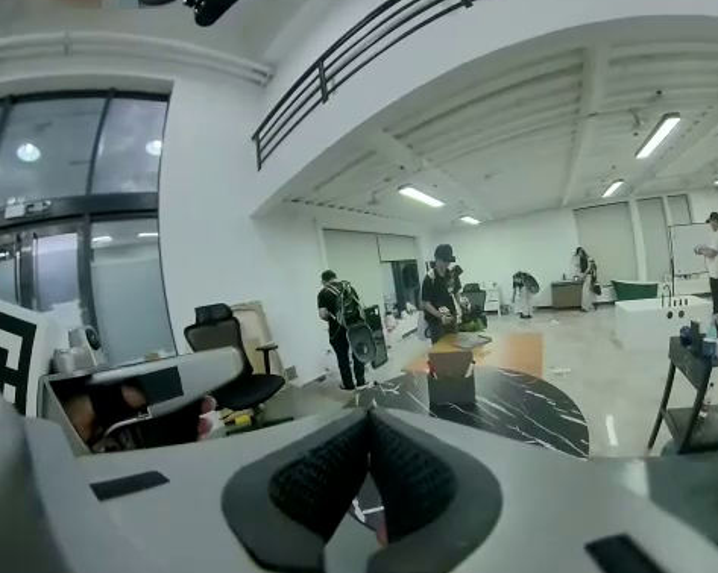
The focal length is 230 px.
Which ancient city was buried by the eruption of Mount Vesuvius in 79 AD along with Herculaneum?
The city was Pompeii.
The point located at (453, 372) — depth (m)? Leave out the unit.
0.81
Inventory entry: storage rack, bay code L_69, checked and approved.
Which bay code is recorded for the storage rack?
L_69
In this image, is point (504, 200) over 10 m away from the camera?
No
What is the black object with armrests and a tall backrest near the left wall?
It is an office chair.
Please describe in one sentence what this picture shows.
The picture is a wide-angle view past a gripper with dark, textured fingers into a bright, white-walled room where several people are standing or working among furniture and equipment.
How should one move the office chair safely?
Hold it firmly by the backrest and roll it slowly along a clear path.
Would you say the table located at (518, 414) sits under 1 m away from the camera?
Yes
